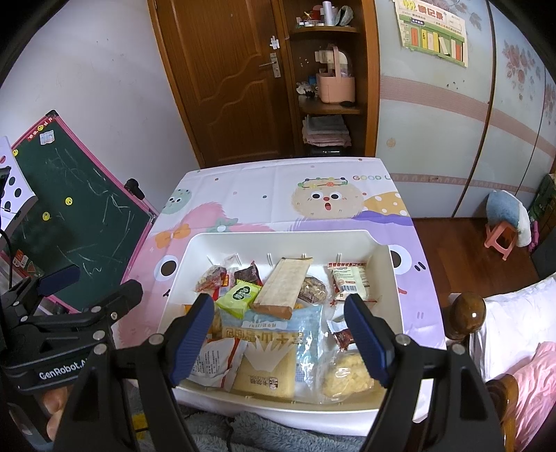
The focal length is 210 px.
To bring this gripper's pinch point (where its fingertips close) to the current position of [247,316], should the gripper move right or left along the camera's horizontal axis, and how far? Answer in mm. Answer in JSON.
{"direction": "left", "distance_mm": 42}

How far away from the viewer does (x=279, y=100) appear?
1298 millimetres

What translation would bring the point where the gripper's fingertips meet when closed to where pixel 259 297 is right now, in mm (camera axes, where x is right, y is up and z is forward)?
(-27, -43, 154)

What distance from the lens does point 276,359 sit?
0.228 meters

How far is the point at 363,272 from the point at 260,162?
0.480m

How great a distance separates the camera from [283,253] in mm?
347

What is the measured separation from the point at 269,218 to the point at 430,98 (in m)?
0.970

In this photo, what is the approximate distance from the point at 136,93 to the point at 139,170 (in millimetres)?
511

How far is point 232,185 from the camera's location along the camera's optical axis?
0.584 m

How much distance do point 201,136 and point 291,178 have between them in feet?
4.530

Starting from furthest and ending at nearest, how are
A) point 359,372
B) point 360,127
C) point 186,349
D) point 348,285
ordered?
point 360,127
point 348,285
point 359,372
point 186,349

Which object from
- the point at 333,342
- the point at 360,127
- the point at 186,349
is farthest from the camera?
the point at 360,127

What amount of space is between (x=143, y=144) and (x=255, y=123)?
2.775 feet

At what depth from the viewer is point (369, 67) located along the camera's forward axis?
1.942ft

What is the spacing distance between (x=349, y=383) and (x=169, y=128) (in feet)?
5.550

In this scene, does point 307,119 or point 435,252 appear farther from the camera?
point 307,119

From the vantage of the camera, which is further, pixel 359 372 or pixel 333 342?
pixel 333 342

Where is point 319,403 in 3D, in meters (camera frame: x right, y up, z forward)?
(0.049, -0.195, 0.194)

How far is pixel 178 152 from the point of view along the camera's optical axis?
1.409m

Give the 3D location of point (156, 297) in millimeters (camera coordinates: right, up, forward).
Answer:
(-252, -120, 377)

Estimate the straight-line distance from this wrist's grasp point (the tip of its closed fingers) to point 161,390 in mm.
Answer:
91

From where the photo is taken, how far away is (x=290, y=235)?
1.055 feet

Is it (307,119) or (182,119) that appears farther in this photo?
(182,119)

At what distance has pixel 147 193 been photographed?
111.3 cm

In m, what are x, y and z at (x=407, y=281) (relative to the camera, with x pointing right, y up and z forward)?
(0.228, -0.074, 0.320)

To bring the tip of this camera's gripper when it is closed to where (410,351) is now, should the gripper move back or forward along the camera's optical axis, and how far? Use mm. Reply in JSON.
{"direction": "back", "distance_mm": 67}

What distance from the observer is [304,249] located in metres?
0.335
